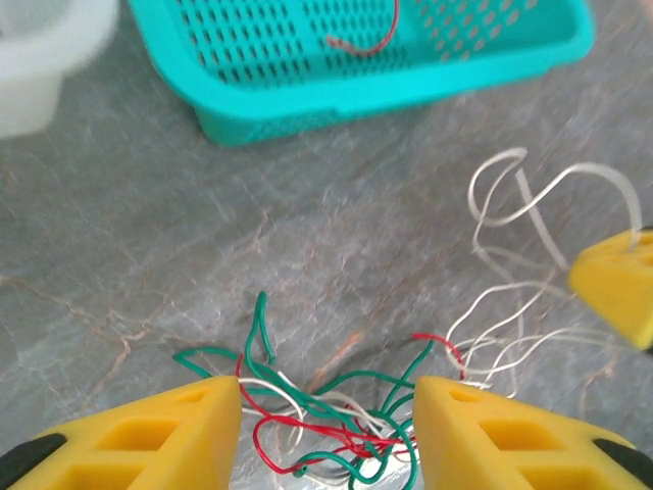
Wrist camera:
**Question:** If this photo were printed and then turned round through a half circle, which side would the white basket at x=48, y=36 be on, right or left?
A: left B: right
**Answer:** B

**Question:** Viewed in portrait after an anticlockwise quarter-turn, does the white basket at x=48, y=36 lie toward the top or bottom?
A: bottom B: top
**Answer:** A

